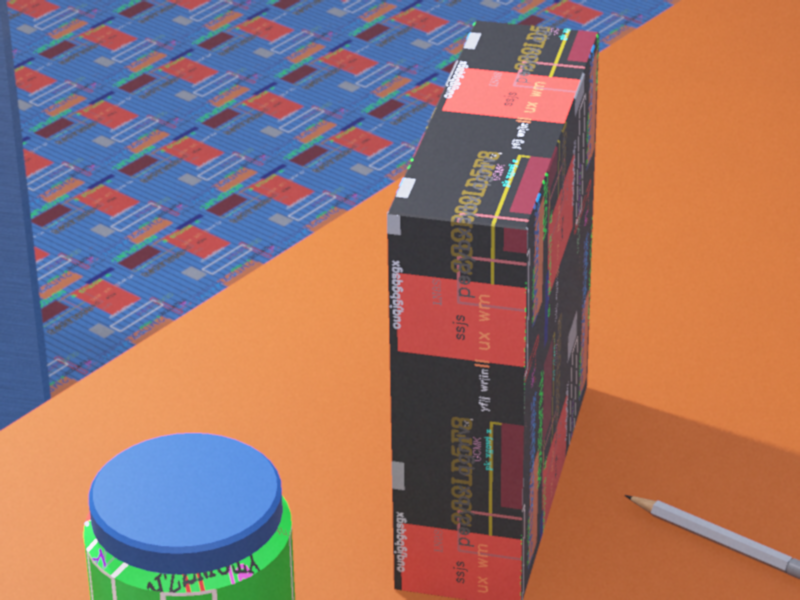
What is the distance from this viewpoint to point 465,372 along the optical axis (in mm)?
1104

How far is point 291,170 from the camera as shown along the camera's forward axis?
3.180 m

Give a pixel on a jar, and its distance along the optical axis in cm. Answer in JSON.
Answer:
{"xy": [189, 523], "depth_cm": 103.8}

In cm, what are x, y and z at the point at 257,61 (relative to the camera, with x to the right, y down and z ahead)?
(-19.4, -32.5, 342.2)

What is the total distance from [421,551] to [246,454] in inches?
5.03

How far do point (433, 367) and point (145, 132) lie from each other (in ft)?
7.218

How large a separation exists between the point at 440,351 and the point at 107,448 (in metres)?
0.250

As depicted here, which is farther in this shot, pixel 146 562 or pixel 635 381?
pixel 635 381

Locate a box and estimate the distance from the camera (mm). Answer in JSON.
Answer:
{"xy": [491, 309], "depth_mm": 1082}

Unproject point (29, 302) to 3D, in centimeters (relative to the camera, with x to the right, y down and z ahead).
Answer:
(-28.7, 0.2, 194.6)

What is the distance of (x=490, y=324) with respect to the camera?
1086 millimetres

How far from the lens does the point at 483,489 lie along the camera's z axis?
1.137m

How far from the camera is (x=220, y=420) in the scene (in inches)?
51.07

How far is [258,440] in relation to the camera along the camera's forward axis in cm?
128.3

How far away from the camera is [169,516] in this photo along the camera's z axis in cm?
104.2

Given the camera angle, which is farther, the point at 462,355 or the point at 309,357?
the point at 309,357

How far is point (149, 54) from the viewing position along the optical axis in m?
3.443

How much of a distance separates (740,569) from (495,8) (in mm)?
2411
